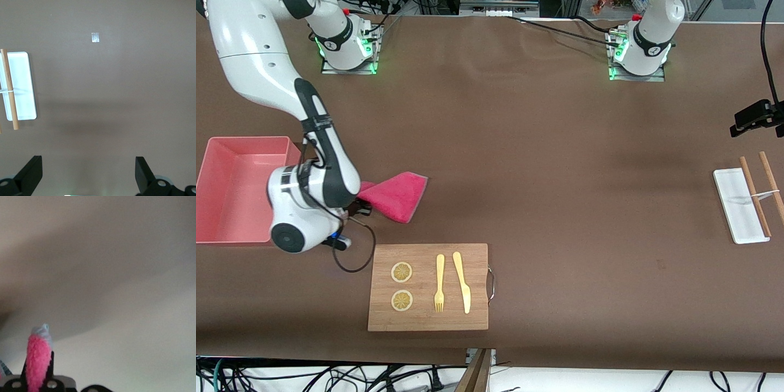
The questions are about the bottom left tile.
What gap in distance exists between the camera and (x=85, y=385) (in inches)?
11.67

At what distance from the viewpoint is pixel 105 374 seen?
292mm

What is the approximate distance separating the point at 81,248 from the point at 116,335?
108mm

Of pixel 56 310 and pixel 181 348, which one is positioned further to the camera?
pixel 181 348

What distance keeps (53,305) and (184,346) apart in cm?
17.1

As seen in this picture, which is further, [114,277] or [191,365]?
[191,365]

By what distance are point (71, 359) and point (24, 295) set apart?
0.328 ft

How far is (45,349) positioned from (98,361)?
143 mm

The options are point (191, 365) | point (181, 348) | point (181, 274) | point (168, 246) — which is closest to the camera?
point (168, 246)

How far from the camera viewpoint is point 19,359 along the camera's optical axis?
0.757 feet

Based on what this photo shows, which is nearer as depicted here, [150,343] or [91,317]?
[91,317]

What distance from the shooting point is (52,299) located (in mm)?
193

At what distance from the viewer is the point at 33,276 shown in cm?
17.3

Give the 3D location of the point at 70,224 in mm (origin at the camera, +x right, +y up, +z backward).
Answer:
(-17, 44, -155)

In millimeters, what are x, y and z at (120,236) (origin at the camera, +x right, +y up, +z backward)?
(15, 40, -173)

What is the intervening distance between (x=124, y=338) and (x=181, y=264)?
9.1 cm

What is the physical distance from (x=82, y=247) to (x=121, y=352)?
14.0 centimetres

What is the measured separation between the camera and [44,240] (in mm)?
157

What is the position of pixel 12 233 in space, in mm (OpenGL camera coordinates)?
(-52, 37, -147)

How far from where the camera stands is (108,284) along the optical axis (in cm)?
20.0

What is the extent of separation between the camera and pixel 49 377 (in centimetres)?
12.6

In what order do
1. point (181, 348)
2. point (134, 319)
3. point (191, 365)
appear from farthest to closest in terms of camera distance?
point (191, 365), point (181, 348), point (134, 319)

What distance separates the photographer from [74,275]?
18.4cm
